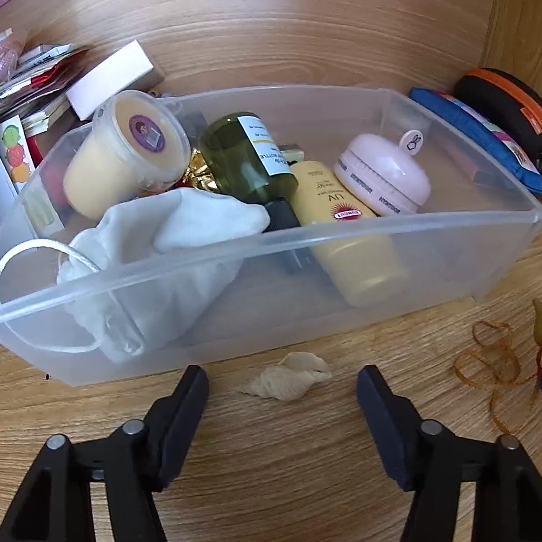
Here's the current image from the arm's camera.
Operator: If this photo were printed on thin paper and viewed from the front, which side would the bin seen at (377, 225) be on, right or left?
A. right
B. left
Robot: A
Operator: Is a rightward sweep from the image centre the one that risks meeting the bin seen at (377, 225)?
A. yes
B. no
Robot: A
